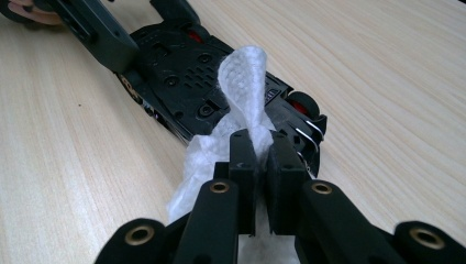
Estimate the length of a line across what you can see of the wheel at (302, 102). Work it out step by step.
True size ≈ 1.8 cm
Endpoints: (292, 94), (318, 116)
Size in pixels = sqrt((318 - 292)^2 + (116 - 94)^2) = 34 px
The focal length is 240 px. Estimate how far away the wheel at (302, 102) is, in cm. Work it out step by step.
Distance from the camera = focal length * true size / size in pixels = 240 * 1.8 / 34 = 12.7 cm
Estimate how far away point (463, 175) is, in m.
0.160
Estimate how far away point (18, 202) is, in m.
0.129
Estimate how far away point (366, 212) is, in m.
0.141
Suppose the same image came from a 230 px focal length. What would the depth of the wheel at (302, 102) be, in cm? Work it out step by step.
Distance from the camera = focal length * true size / size in pixels = 230 * 1.8 / 34 = 12.2 cm
